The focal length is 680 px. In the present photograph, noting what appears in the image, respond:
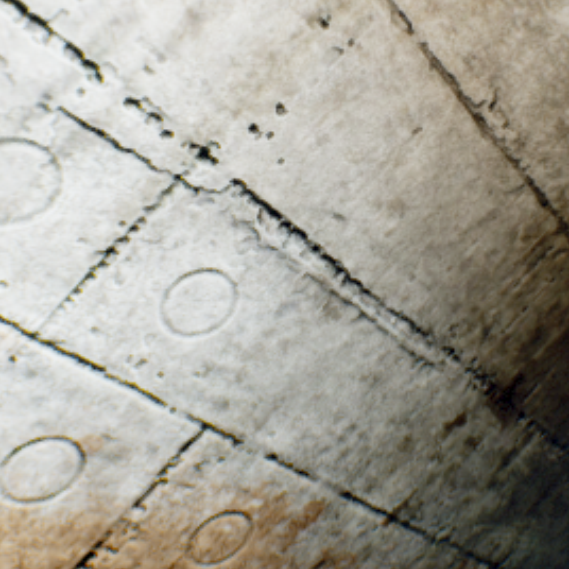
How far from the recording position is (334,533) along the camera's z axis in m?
1.47

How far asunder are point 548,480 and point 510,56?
1.11 metres

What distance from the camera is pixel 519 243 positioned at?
4.15 ft

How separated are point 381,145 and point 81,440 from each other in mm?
628

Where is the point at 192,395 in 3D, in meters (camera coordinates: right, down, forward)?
(-0.14, 0.16, 1.16)

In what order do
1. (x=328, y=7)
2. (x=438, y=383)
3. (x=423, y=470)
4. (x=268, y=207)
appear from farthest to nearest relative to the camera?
1. (x=423, y=470)
2. (x=438, y=383)
3. (x=268, y=207)
4. (x=328, y=7)

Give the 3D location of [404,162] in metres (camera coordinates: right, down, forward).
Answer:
(0.20, -0.20, 1.08)

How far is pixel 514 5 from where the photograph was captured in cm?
96

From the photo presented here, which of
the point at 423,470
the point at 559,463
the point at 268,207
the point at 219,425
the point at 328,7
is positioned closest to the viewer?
the point at 328,7

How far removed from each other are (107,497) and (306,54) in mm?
758

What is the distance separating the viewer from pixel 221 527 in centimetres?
134

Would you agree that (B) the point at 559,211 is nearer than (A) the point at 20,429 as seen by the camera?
No

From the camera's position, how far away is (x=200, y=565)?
1360 mm

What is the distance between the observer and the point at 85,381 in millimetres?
1077

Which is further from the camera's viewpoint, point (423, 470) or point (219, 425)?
point (423, 470)

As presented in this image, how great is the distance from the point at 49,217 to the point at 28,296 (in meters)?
0.11

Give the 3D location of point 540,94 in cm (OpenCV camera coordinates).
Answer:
(44, -32, 107)

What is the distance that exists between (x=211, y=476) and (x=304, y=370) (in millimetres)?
232

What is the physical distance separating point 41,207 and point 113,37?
9.4 inches

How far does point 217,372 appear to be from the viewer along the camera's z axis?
116cm

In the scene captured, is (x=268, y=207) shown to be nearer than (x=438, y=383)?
Yes

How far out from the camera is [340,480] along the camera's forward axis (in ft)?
4.60

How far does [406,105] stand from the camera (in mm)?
1022
